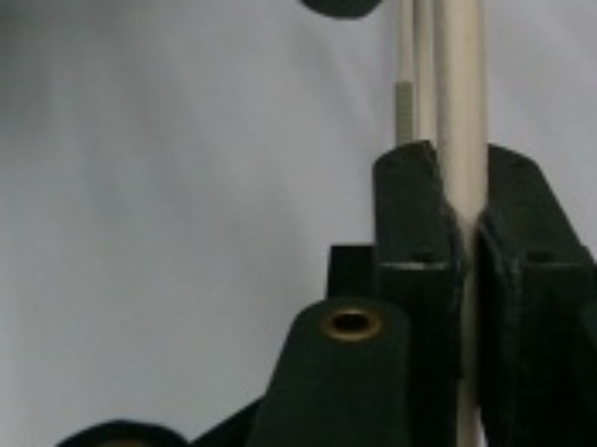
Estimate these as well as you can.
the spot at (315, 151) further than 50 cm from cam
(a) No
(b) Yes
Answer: a
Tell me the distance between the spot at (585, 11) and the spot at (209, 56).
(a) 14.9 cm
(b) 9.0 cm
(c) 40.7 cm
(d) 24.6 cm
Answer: a
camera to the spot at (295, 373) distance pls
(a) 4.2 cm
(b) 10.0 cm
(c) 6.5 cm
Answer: c
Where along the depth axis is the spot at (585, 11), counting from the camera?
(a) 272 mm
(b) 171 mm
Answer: a
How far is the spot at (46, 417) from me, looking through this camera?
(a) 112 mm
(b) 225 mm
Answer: b
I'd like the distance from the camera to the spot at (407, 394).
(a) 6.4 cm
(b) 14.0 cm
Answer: a
